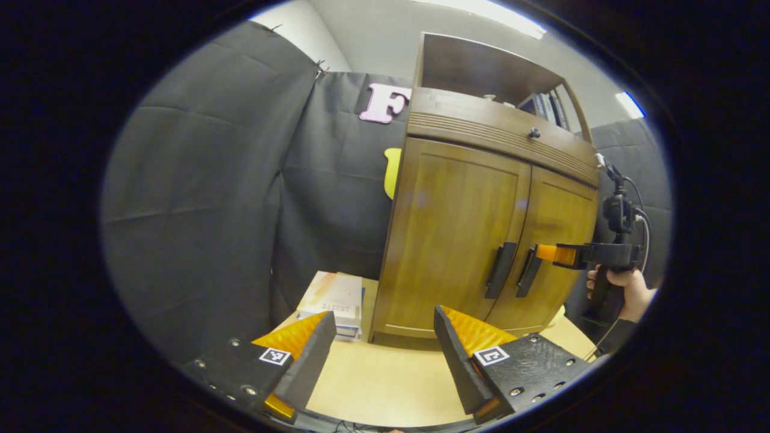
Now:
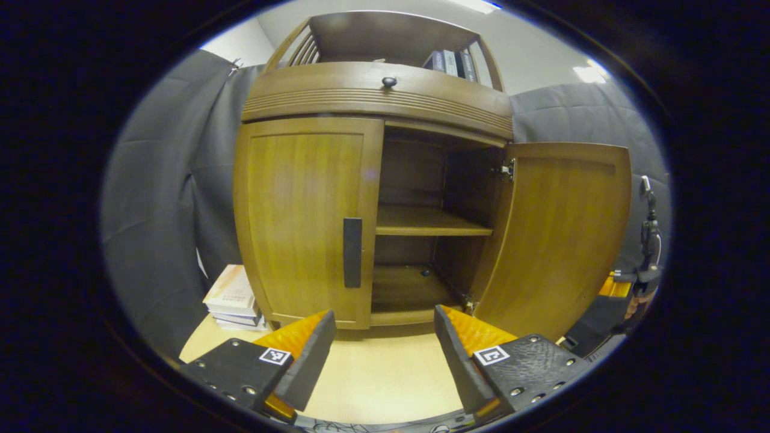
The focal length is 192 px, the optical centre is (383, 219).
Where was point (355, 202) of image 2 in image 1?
[507, 230]
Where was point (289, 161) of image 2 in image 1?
[460, 186]
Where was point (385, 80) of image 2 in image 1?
[534, 132]
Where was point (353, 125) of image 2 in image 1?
[512, 166]
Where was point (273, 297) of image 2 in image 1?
[397, 309]
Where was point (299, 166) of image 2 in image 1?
[470, 192]
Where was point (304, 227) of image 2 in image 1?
[462, 247]
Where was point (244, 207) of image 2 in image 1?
[403, 220]
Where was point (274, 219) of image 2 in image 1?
[434, 236]
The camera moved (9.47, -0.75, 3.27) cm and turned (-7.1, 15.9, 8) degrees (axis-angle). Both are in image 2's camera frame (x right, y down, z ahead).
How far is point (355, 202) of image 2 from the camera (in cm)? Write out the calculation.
Match in image 1: (507, 230)
Lens distortion: too large to triangulate
Depth: about 15.5 cm
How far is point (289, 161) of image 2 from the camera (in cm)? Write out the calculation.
Match in image 1: (460, 186)
Lens distortion: too large to triangulate
Depth: about 13.8 cm
